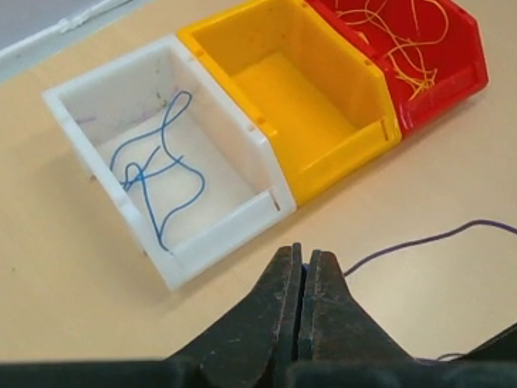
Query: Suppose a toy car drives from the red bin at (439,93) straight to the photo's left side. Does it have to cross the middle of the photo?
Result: Yes
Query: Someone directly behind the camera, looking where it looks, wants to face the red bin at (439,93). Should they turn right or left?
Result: Right
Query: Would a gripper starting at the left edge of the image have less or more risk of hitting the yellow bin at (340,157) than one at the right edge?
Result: Less
